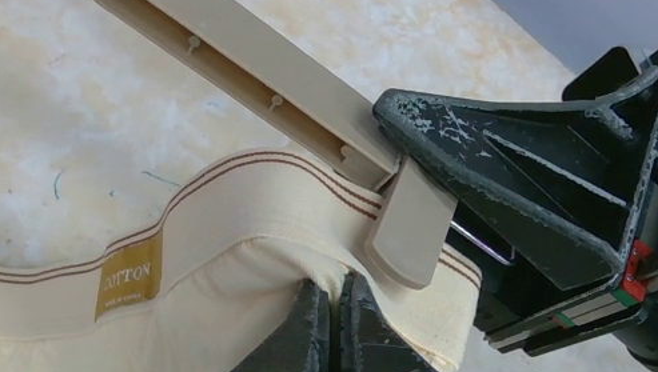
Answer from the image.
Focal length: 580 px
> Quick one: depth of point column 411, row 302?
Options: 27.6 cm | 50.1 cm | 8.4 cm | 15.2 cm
15.2 cm
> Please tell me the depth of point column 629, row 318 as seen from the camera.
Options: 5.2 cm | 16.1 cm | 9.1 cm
16.1 cm
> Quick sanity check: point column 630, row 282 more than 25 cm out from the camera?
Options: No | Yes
No
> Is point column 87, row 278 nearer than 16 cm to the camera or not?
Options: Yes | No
No
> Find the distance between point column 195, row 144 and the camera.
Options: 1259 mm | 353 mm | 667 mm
353 mm
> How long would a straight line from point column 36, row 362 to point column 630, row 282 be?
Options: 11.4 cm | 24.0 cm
24.0 cm
